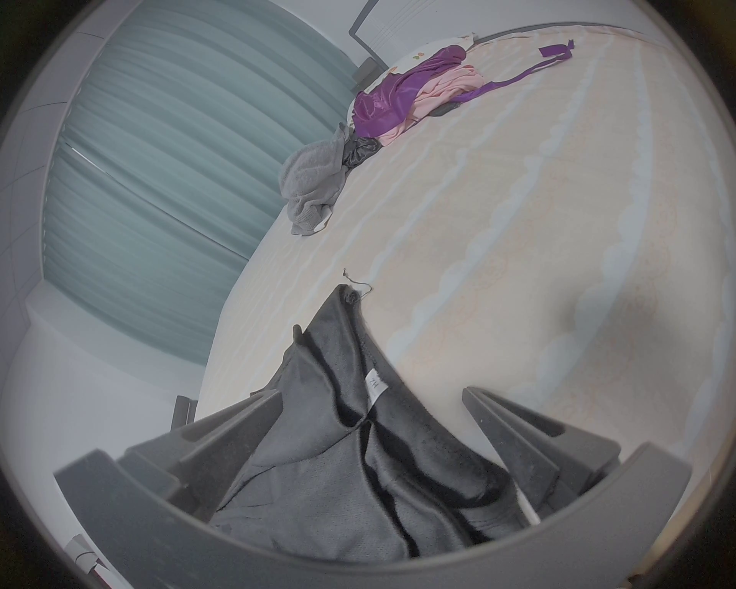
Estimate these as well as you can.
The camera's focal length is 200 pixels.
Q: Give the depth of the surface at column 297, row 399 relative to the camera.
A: Estimated at 163 mm.
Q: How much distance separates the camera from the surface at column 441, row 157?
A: Approximately 188 mm.
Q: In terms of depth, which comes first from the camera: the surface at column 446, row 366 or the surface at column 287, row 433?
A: The closer one is the surface at column 446, row 366.
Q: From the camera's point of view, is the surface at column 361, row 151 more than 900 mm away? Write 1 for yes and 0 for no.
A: 0
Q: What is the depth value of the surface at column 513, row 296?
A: About 90 mm from the camera.
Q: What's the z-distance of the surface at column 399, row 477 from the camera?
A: About 77 mm.
